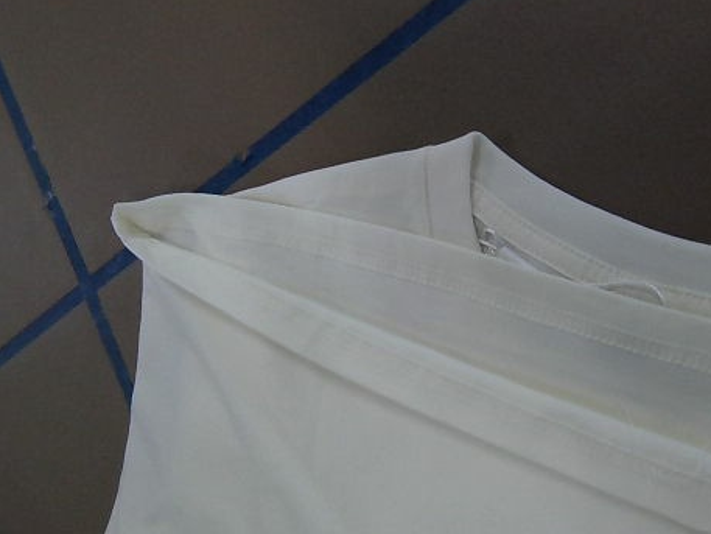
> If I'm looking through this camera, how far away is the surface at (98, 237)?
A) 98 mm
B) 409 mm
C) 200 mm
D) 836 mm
B) 409 mm
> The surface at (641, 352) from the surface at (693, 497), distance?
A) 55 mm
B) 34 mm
A) 55 mm
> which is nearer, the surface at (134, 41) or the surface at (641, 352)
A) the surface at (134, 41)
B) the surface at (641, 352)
B) the surface at (641, 352)
